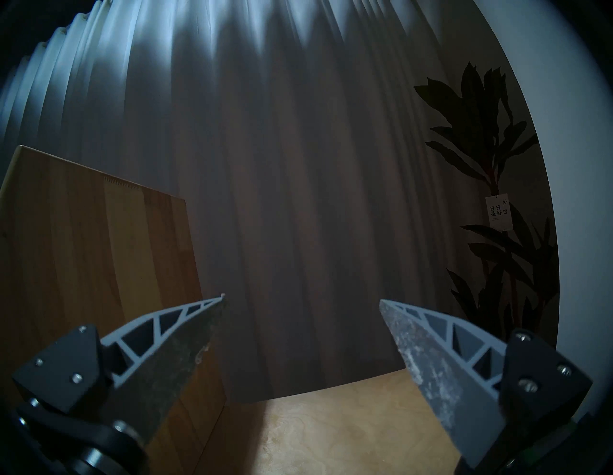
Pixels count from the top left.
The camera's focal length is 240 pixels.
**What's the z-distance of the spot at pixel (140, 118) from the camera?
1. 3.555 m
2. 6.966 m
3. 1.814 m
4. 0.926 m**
4. 0.926 m

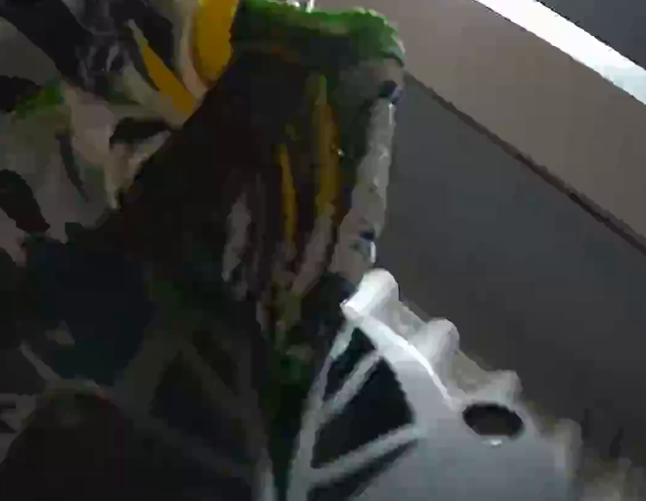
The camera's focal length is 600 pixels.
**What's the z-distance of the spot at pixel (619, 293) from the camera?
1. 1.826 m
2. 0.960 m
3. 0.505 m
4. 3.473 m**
4. 3.473 m

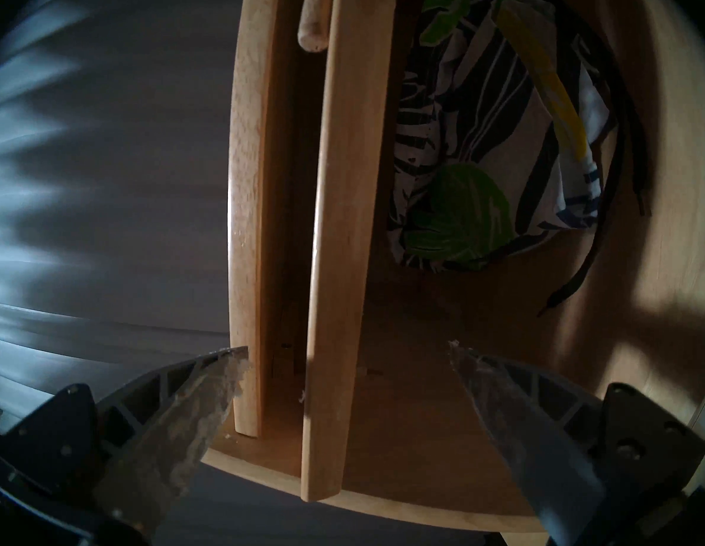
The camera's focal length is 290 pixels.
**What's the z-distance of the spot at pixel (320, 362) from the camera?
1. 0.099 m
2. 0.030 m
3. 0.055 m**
1. 0.099 m

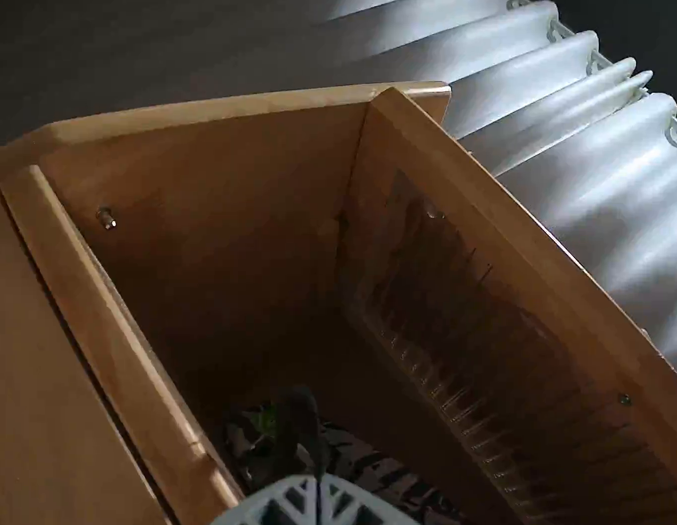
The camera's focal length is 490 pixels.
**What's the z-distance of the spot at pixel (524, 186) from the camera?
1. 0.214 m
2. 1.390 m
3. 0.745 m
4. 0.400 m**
2. 1.390 m

